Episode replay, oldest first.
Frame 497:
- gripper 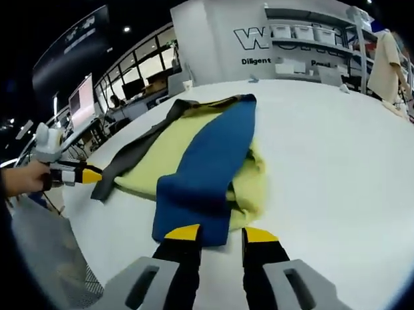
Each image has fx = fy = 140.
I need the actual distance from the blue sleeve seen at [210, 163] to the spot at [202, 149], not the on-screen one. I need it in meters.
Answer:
approximately 0.035 m
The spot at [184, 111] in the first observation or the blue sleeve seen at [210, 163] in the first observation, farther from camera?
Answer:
the spot at [184, 111] in the first observation
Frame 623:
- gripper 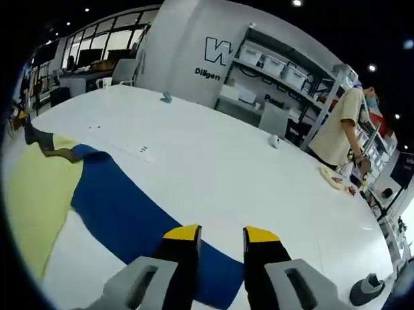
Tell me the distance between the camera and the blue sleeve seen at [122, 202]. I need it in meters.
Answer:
approximately 0.205 m
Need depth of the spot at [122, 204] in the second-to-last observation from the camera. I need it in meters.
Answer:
approximately 0.194 m
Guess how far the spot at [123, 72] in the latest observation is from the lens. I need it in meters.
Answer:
approximately 1.647 m
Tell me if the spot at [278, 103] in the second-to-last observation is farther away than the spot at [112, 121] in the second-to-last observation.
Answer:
no
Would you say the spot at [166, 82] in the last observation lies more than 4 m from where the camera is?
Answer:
no
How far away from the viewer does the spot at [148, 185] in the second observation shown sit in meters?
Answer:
approximately 0.259 m
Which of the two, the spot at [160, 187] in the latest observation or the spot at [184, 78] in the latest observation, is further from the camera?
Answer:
the spot at [184, 78] in the latest observation
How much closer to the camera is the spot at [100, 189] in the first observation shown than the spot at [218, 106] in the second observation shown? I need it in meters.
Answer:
2.026 m
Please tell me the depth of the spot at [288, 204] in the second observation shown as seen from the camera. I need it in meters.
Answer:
approximately 0.334 m
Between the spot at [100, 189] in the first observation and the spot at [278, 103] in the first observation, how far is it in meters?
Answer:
approximately 0.532 m
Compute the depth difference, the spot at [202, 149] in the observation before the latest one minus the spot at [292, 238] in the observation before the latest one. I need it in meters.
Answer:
approximately 0.102 m
